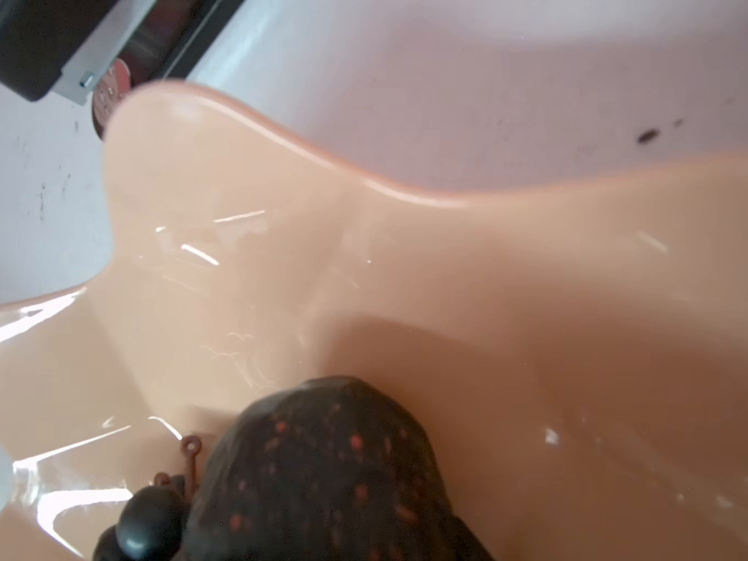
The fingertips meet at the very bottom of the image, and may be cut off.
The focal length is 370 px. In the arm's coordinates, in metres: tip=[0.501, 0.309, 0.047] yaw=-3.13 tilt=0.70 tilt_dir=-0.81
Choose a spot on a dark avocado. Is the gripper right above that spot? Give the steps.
Dark avocado: at (326, 484)
Where the gripper would land: (370, 498)
Error right in the picture ~ 0.014 m, ignoring height (the point only appears left of the landing spot because of the viewpoint)
Error up in the picture ~ 0.024 m
Picture right, in the arm's axes = (cos(yaw), sin(yaw)) = (cos(-3.13), sin(-3.13)) = (-1.000, -0.012)
Picture up, in the arm's axes = (-sin(yaw), cos(yaw)) = (0.012, -1.000)
Move = error right * picture right + error up * picture up = 0.014 * (-1.000, -0.012) + 0.024 * (0.012, -1.000) = (-0.014, -0.024) m
New position = tip + move = (0.501, 0.309) + (-0.014, -0.024) = (0.487, 0.285) m
Length of the move = sqrt((-0.014)**2 + (-0.024)**2) = 0.028 m
Lined up (within 0.02 m)? 0.028 >= 0.02, so no
